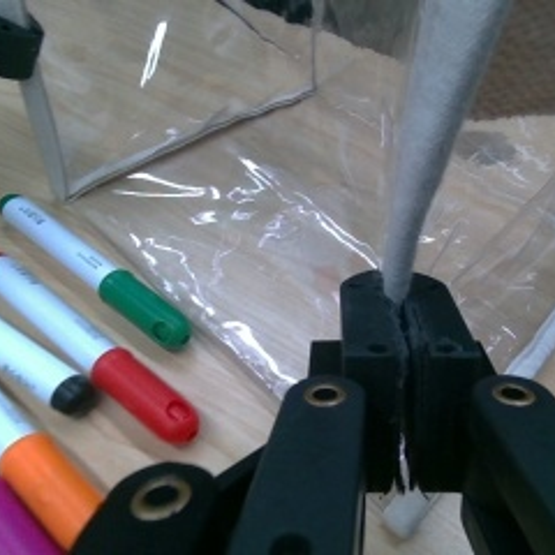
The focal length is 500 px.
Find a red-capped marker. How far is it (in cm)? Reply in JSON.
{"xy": [123, 375], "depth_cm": 18.4}
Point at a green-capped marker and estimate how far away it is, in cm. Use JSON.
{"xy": [126, 294], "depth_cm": 21.3}
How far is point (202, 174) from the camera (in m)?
0.30
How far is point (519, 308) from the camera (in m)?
0.25
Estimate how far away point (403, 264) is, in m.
0.09
